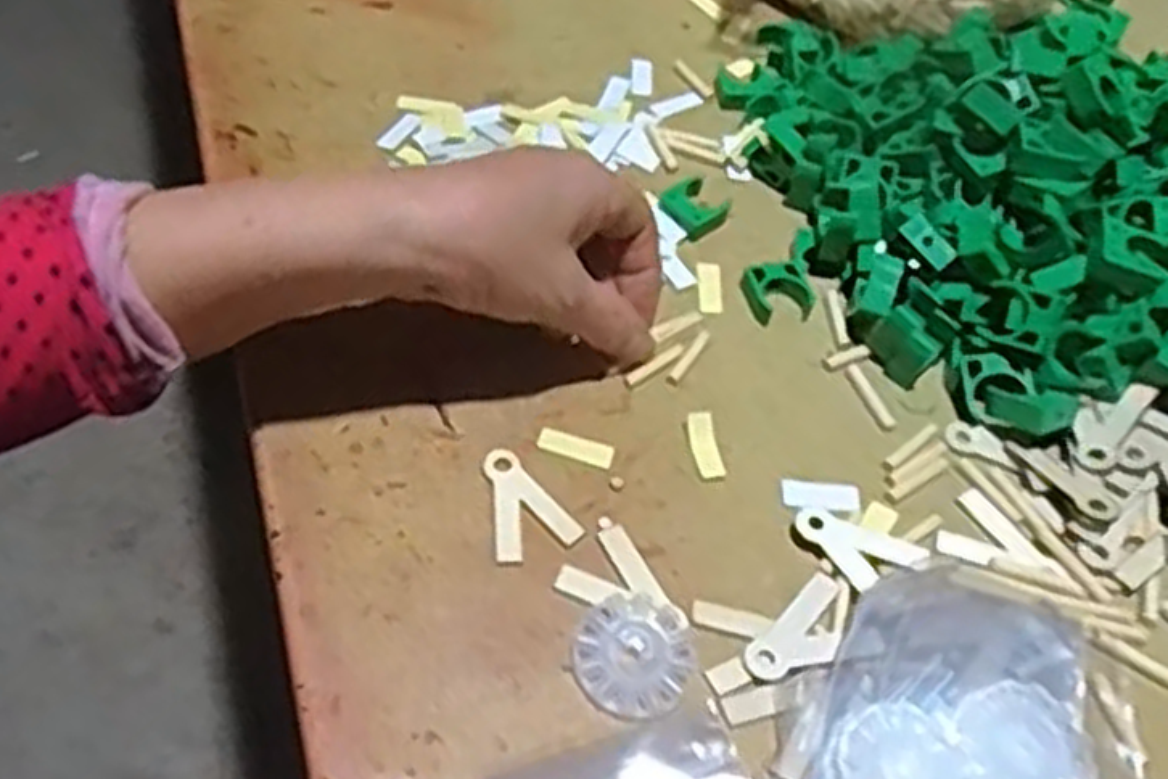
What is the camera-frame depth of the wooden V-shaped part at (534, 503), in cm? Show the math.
Opposite edges: (509, 450), (509, 566)
Physical size parallel to the image plane ≈ 4.1 cm
Size in the image = 566 - 450 = 116 px
Focal length ≈ 1150 px
Depth = focal length * physical size / size in the image = 1150 * 4.1 / 116 = 40.6 cm
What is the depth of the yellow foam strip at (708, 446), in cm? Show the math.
Opposite edges: (695, 412), (713, 482)
Physical size parallel to the image plane ≈ 2.7 cm
Size in the image = sqrt((713 - 695)^2 + (482 - 412)^2) = 72 px
Depth = focal length * physical size / size in the image = 1150 * 2.7 / 72 = 43.1 cm
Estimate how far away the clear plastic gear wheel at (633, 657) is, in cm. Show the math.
Opposite edges: (633, 593), (633, 723)
Physical size parallel to the image plane ≈ 4.2 cm
Size in the image = 723 - 593 = 130 px
Depth = focal length * physical size / size in the image = 1150 * 4.2 / 130 = 37.2 cm
